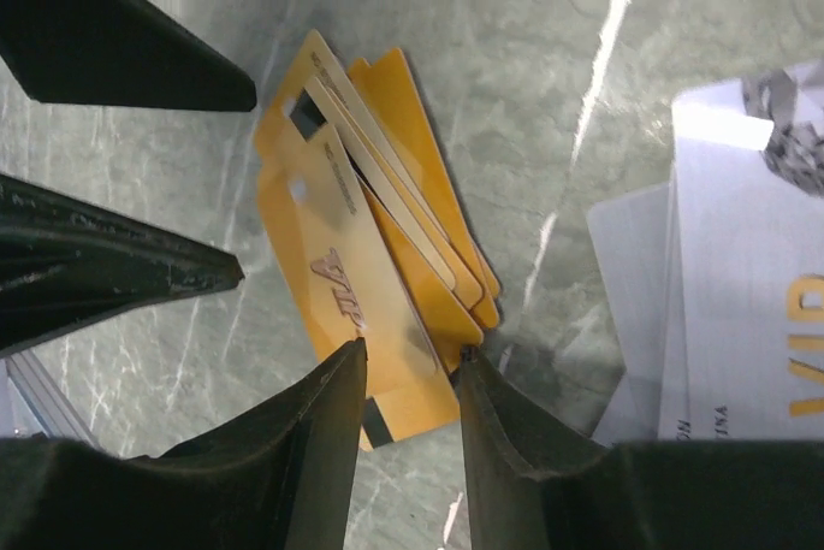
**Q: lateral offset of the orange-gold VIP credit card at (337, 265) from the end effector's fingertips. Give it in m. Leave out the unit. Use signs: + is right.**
-0.026

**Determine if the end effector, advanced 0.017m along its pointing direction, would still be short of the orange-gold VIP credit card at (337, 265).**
Yes

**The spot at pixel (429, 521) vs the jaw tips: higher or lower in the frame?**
Lower

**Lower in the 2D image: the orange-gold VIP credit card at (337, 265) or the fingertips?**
The fingertips

